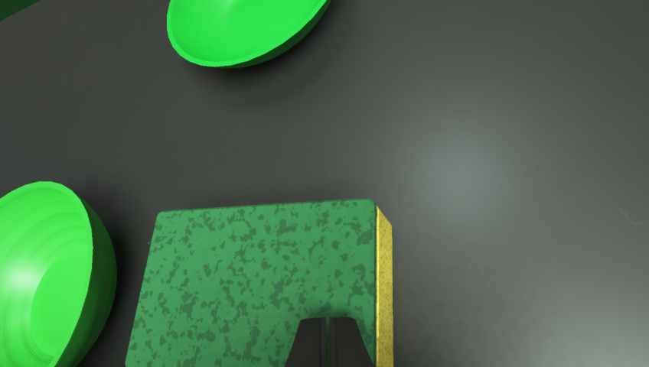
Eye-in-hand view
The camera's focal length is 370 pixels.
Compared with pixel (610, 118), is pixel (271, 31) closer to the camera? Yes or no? no
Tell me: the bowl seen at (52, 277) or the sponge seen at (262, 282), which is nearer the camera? sponge
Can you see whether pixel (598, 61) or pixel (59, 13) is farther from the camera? pixel (59, 13)
